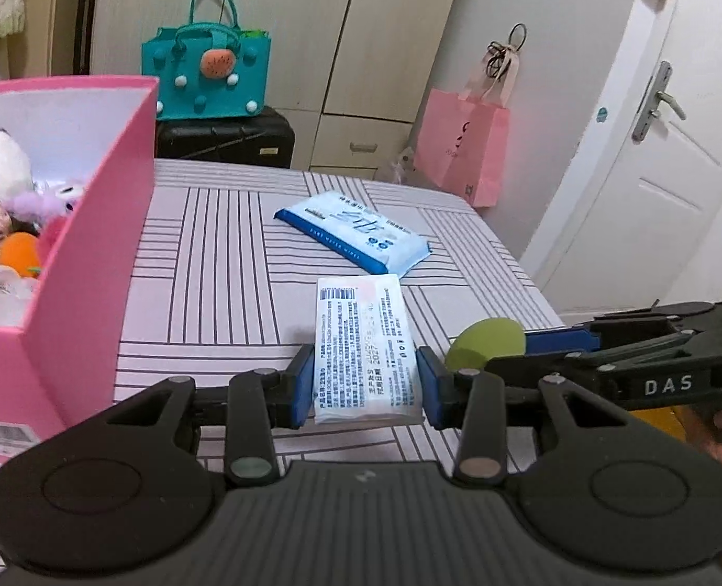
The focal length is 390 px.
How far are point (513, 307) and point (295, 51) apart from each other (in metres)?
0.97

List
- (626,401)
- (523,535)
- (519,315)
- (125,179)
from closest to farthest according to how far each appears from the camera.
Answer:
(523,535)
(626,401)
(125,179)
(519,315)

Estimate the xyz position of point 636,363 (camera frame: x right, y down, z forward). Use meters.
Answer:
(0.112, 0.031, 0.129)

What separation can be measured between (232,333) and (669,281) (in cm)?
165.6

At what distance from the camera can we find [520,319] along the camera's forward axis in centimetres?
33.8

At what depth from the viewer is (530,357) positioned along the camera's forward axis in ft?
0.57

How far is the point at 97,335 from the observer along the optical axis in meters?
0.16

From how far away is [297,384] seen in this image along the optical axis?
12.0 cm

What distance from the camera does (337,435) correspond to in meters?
0.21

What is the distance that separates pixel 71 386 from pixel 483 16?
1276 millimetres

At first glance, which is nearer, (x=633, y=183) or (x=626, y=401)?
(x=626, y=401)

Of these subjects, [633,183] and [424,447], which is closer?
[424,447]

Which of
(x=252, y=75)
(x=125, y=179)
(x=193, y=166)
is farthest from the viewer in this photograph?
(x=252, y=75)

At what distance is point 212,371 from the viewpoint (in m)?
0.22

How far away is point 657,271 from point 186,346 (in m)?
1.52

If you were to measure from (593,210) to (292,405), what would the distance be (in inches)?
38.91

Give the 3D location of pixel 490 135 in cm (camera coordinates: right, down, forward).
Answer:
(31.7, -37.8, 85.7)

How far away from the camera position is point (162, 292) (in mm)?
247

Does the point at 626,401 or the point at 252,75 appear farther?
the point at 252,75

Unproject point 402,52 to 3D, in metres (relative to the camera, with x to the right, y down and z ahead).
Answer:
(0.132, -0.758, 1.065)

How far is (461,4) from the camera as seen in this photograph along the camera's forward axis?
1.00 metres

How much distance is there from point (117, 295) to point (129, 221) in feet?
0.20

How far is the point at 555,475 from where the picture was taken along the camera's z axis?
5.5cm
